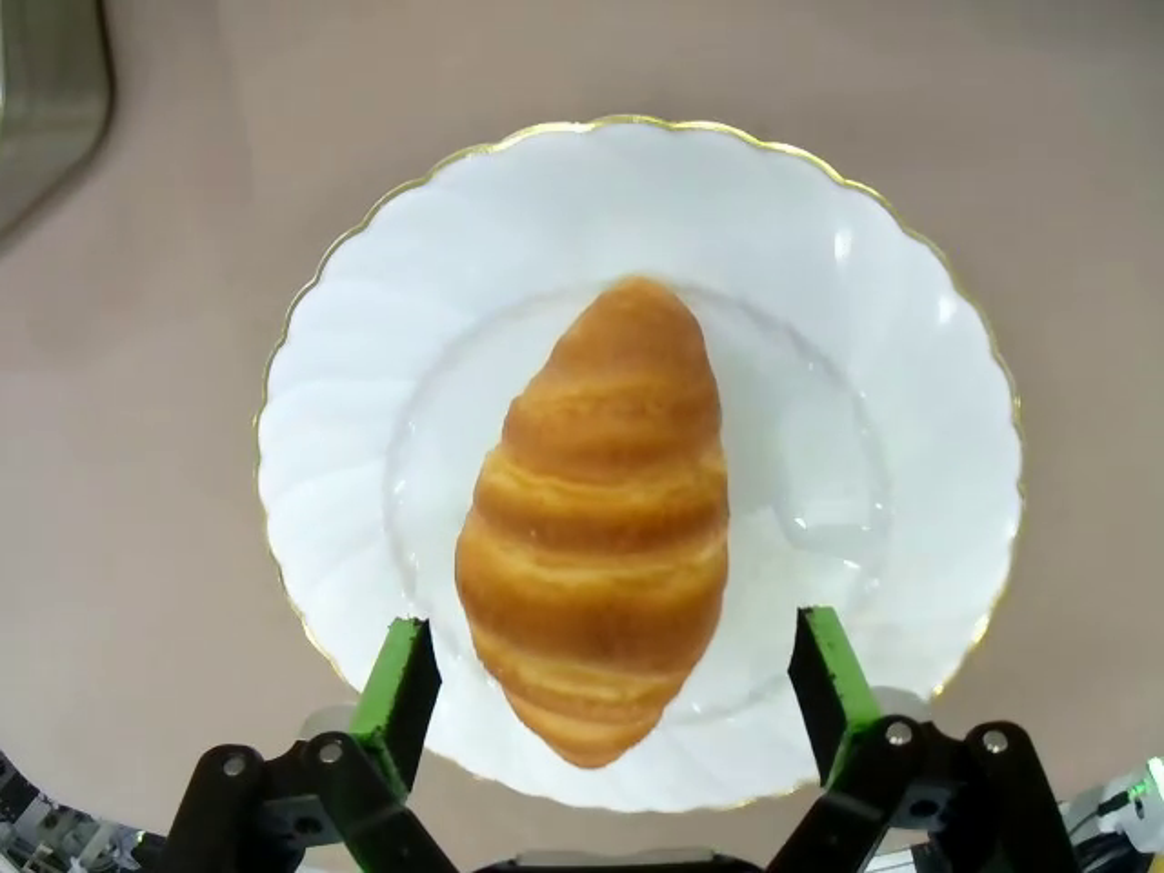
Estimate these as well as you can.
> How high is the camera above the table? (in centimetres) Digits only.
16.4
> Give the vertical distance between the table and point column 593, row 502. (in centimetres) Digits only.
3.8
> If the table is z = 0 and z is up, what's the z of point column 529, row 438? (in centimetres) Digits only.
2.6
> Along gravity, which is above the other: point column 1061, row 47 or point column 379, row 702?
point column 379, row 702
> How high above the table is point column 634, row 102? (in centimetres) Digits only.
0.0
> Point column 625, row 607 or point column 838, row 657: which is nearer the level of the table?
point column 625, row 607
